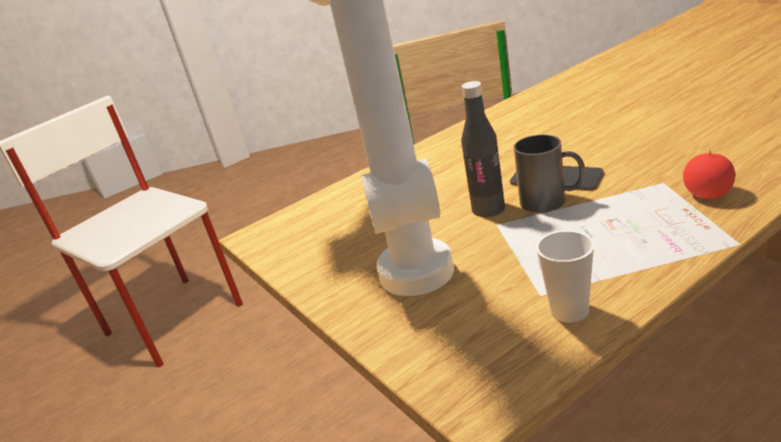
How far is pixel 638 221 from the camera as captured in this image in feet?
3.32

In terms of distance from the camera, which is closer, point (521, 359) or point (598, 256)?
point (521, 359)

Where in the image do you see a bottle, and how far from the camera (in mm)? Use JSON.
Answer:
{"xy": [481, 156], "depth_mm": 1054}

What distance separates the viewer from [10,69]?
3581 millimetres

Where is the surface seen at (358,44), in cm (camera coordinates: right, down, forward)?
(-4.1, -22.7, 82.3)

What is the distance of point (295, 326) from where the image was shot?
235.9 centimetres

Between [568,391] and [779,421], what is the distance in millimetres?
1208

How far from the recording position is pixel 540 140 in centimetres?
110.3

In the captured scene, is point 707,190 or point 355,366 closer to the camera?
point 355,366

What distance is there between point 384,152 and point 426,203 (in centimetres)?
9.3

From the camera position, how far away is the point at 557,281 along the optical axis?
0.81 m

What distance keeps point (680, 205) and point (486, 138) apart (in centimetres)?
32.8

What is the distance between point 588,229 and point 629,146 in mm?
303

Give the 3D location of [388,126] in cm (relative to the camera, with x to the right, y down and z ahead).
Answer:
(-0.3, -12.7, 86.2)

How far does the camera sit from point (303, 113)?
12.731ft

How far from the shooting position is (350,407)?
1.95m

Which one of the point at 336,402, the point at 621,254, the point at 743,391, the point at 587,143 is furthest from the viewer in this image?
the point at 336,402

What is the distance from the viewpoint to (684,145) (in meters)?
1.19
